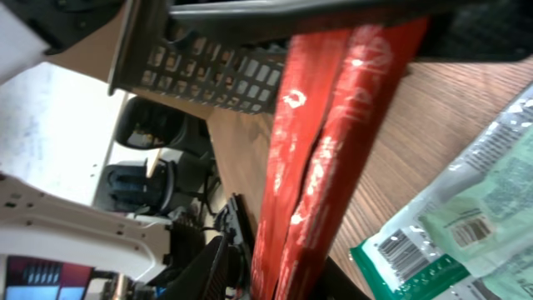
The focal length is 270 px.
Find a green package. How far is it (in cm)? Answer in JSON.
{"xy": [480, 226], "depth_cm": 18.2}
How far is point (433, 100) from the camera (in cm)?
26.4
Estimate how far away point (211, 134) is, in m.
0.82
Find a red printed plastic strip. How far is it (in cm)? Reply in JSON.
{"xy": [348, 50], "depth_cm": 4.5}
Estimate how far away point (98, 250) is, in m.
0.30
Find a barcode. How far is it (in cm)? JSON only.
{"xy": [405, 258], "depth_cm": 23.6}
